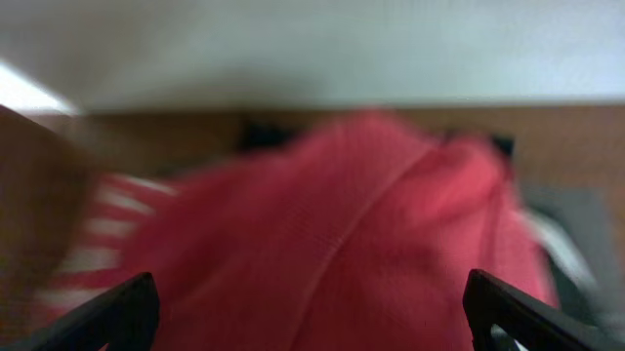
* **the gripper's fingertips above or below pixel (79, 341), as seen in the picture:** above
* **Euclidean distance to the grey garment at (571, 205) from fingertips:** 0.265 m
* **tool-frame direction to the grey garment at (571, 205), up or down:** down
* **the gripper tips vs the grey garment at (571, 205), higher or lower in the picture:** lower
